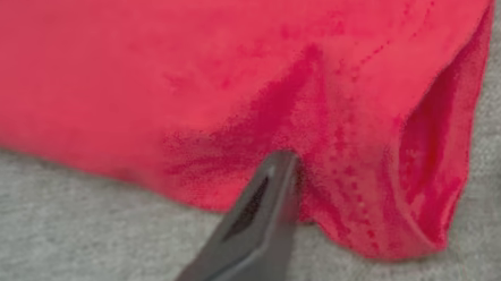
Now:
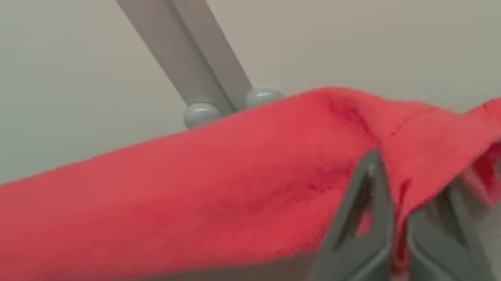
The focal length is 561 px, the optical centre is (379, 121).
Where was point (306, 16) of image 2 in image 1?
out of view
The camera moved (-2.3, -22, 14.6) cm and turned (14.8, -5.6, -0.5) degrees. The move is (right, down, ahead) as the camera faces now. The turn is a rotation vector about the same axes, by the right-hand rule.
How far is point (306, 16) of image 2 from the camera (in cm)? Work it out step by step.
In image 1: out of view, so can't triangulate
Depth by eye ≈ 47.9 cm
